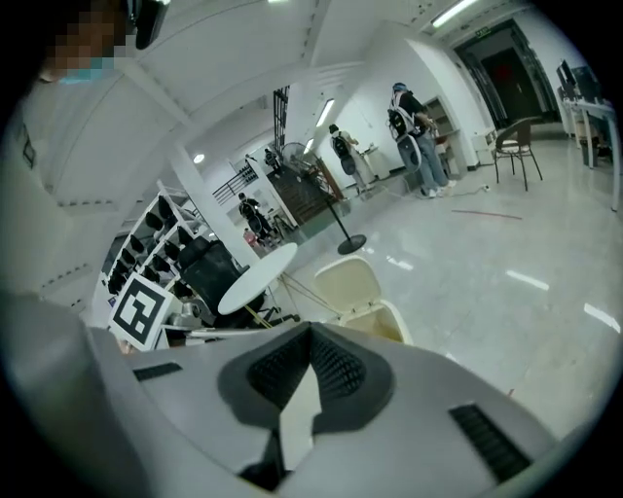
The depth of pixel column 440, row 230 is 1.10 m.
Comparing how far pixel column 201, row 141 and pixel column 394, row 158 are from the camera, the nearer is pixel column 394, row 158.
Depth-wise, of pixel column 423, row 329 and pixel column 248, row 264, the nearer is pixel column 423, row 329.
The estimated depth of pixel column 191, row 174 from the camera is 1.55 m.
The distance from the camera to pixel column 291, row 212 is 3.79 m.
